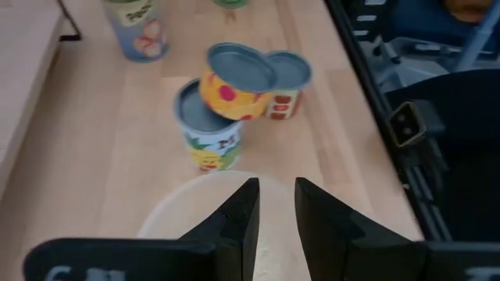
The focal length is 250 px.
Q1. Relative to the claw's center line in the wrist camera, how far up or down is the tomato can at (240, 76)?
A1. up by 3.5 cm

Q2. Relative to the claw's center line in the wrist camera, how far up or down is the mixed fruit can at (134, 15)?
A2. up by 9.6 cm

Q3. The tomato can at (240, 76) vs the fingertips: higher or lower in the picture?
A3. higher

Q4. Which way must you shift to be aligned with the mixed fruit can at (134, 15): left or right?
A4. left

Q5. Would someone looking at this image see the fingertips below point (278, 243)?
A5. no

